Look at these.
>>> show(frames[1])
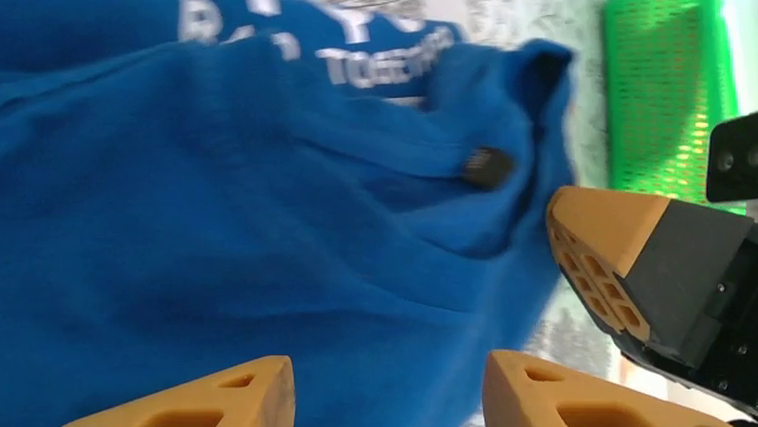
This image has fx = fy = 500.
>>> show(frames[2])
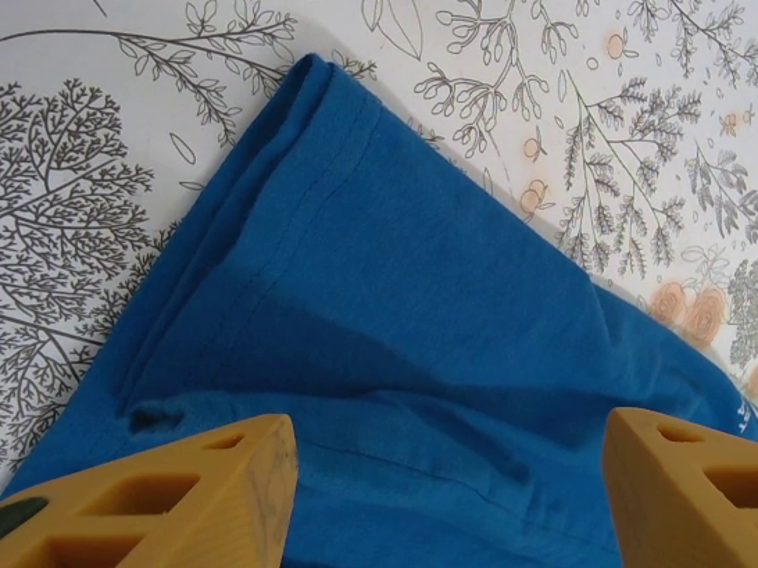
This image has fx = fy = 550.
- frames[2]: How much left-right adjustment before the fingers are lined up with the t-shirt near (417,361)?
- 10 mm to the left
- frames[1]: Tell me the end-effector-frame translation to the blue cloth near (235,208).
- 37 mm to the left, then 18 mm up, then 36 mm forward
